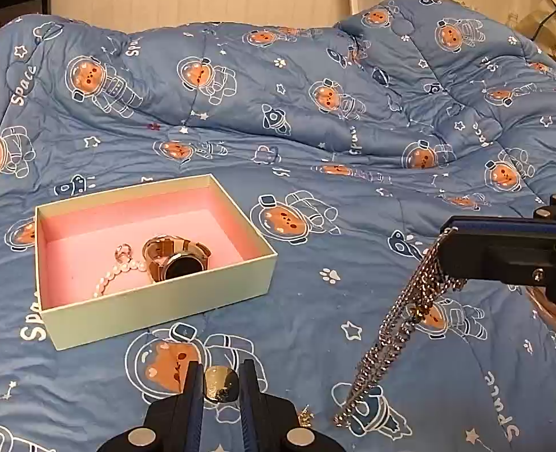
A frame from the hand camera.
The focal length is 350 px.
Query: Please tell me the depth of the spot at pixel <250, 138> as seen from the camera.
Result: 60.3 centimetres or so.
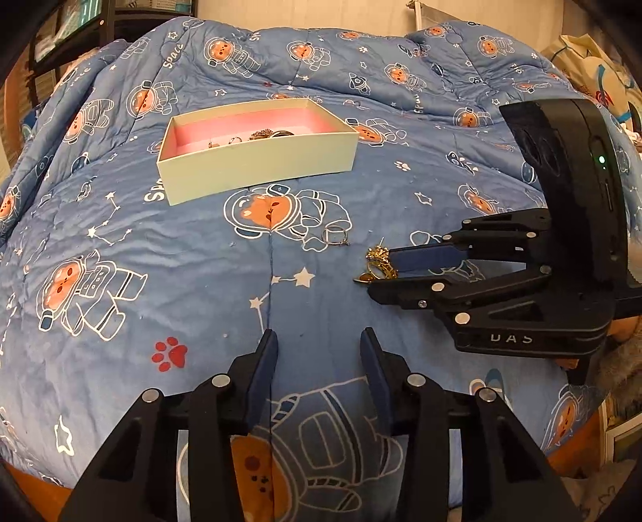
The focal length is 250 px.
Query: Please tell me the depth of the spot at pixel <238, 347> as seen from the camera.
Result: 11.9 centimetres or so.
